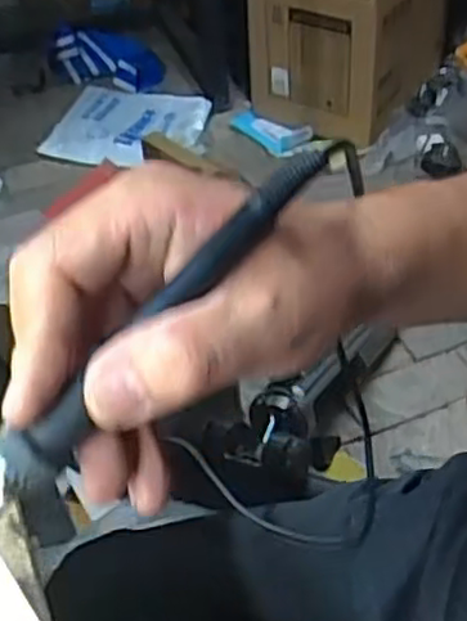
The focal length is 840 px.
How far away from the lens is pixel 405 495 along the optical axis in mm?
597

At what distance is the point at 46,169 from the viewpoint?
6.235ft

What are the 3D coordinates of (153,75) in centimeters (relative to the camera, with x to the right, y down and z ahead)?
(-18.6, -56.7, 214.0)

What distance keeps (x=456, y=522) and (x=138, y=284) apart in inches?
13.03

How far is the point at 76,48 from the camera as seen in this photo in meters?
2.181

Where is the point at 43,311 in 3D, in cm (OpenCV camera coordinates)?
(-5.6, 0.1, 25.9)

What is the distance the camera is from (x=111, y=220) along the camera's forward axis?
0.880ft

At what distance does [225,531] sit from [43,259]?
1.541 ft

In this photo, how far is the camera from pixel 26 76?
2224mm

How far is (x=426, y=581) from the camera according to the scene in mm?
516

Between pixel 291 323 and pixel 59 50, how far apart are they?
2.045 metres

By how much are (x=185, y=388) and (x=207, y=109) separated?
1792 mm

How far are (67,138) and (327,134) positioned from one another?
1.876 ft

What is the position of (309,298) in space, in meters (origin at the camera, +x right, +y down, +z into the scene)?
(0.026, -0.004, 0.285)

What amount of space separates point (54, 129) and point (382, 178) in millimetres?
745

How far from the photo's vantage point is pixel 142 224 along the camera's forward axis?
271 millimetres

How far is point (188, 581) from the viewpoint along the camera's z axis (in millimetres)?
663

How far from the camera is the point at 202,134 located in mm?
1906
